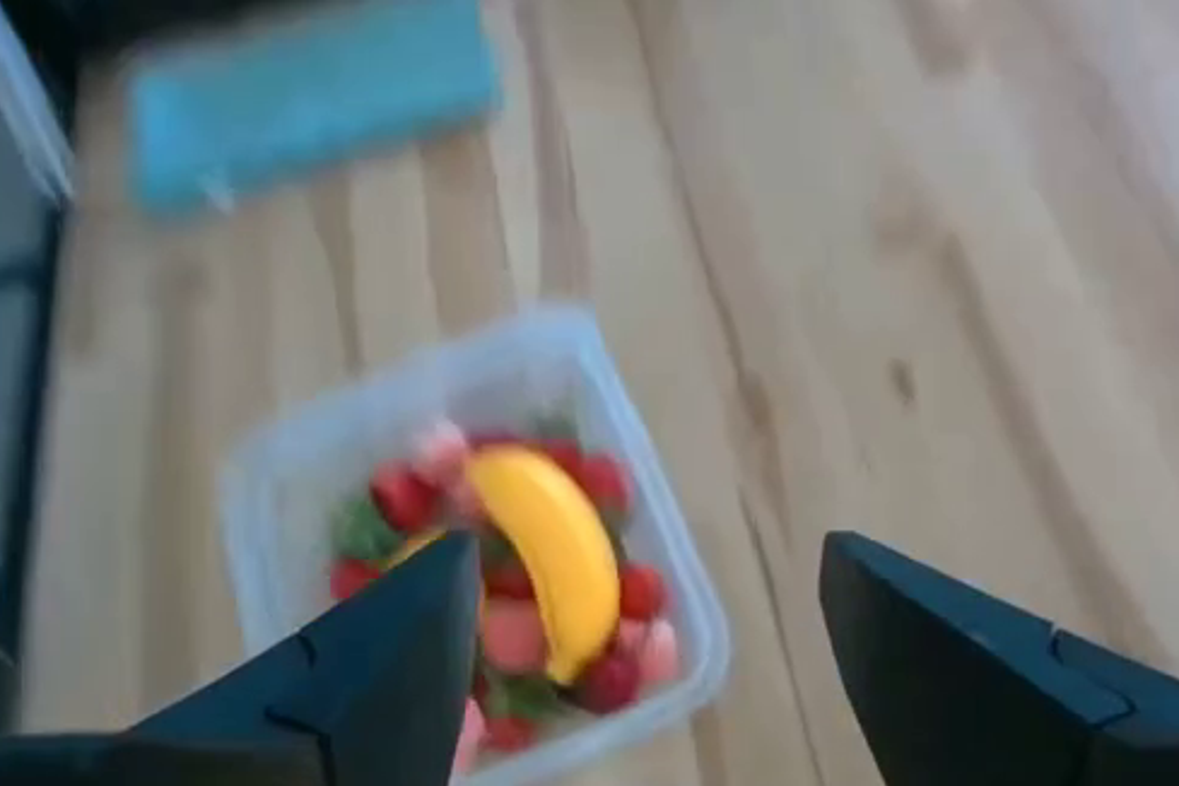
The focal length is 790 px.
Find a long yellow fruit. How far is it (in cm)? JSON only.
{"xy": [538, 507], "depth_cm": 30.5}
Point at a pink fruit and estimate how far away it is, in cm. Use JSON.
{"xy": [512, 618], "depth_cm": 31.6}
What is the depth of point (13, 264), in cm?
48.0
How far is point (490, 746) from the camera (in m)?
0.314
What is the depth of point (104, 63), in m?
0.532
